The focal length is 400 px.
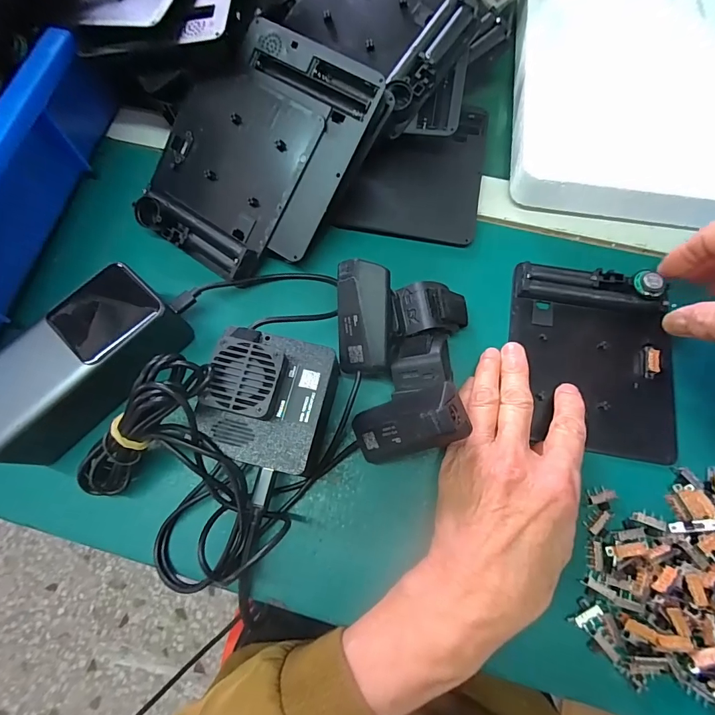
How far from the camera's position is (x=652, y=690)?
0.215m

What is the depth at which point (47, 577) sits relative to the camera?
0.953 meters

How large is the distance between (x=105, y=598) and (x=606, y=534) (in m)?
1.089

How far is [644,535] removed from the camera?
23.7 centimetres

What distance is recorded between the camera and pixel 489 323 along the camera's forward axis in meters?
0.288

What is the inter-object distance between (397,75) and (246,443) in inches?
11.02

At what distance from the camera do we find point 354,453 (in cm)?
26.1

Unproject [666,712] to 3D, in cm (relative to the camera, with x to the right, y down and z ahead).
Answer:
(16.6, 18.9, 21.4)

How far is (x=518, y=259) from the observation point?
0.981ft

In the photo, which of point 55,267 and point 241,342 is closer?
point 241,342

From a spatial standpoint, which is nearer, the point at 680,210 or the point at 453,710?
the point at 680,210

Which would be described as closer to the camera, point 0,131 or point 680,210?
point 0,131

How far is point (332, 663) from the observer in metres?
0.207

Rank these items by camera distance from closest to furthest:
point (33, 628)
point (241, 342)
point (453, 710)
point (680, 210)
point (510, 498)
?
point (510, 498), point (241, 342), point (680, 210), point (453, 710), point (33, 628)

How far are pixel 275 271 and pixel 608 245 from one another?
26.1cm

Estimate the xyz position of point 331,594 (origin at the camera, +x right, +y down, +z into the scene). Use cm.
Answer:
(-1.5, 13.9, 23.6)

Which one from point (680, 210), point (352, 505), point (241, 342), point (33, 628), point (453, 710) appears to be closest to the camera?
point (241, 342)

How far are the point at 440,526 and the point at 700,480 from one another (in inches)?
6.68

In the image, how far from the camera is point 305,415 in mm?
226

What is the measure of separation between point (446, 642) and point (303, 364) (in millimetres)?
158

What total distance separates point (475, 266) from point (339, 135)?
0.135 metres

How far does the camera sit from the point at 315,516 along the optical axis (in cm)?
25.0

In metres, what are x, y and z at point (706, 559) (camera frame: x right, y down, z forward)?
(0.201, 0.115, 0.227)
